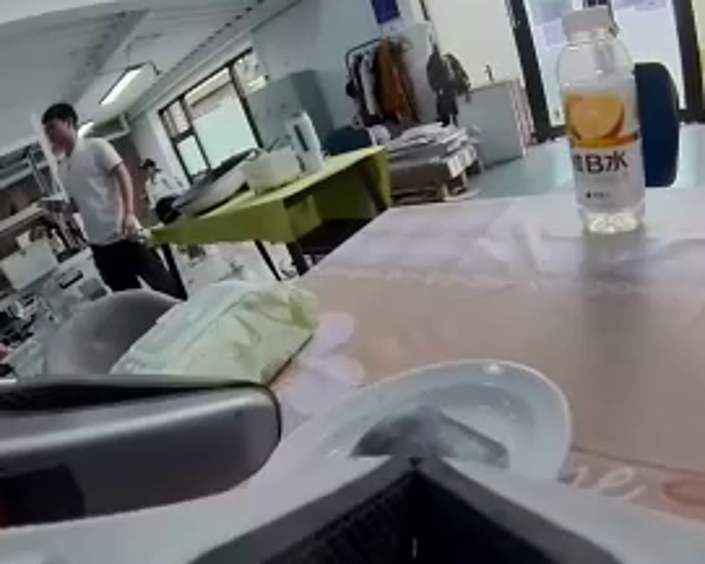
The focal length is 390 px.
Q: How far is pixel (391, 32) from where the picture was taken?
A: 276.0 cm
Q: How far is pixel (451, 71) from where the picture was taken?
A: 273.3 cm
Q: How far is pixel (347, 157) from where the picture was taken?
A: 137.6 cm
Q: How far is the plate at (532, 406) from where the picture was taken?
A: 17.8 cm
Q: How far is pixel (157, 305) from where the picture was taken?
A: 77.2 cm
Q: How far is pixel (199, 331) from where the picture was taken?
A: 28.3 cm
